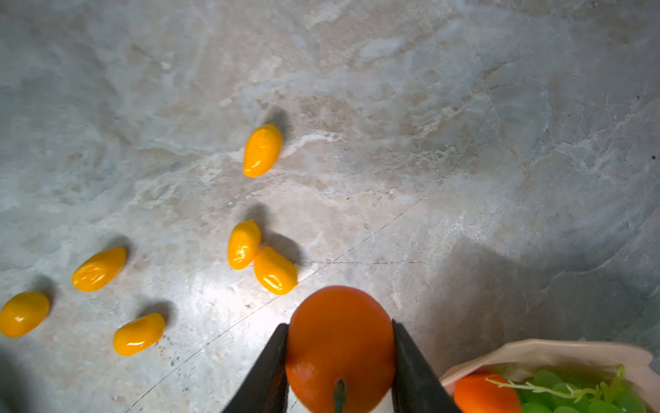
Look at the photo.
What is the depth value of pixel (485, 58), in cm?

It's about 17.8 centimeters away.

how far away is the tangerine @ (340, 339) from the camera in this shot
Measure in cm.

The depth is 7.7 centimeters.

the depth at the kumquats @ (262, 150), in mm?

The camera is 166 millimeters from the kumquats @ (262, 150).

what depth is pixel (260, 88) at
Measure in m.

About 0.183 meters from the camera.

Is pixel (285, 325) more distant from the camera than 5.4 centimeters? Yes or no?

yes

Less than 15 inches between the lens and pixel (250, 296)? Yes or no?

yes

